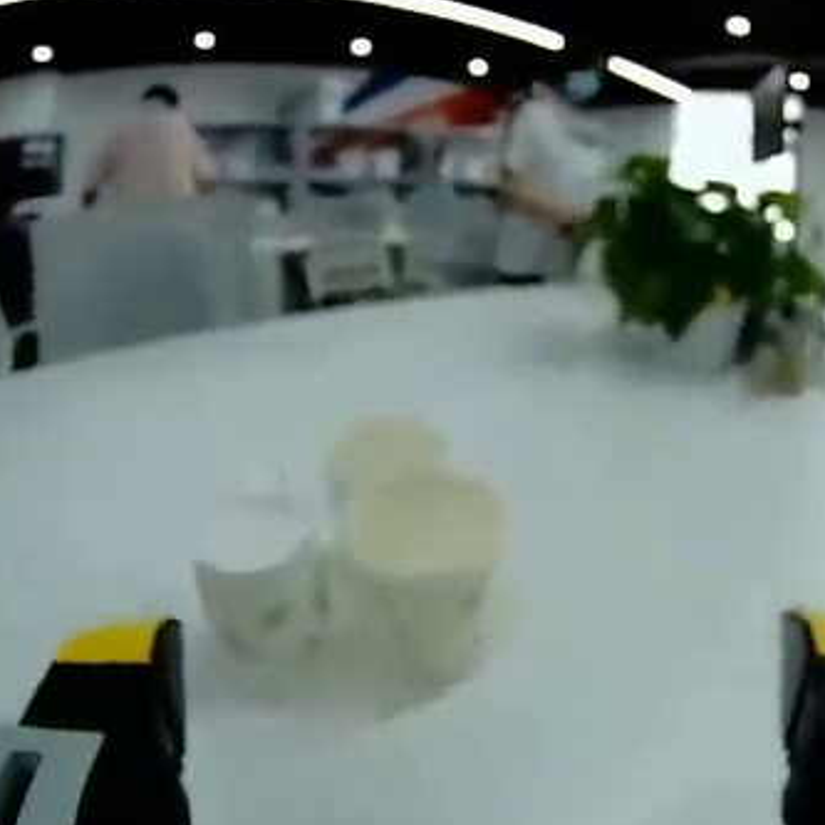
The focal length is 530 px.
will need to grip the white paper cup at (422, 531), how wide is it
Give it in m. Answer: Close to 0.062 m.
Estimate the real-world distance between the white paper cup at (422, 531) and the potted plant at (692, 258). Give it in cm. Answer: That's roughly 55.0 cm.
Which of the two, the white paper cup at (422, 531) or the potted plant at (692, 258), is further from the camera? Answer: The potted plant is more distant.
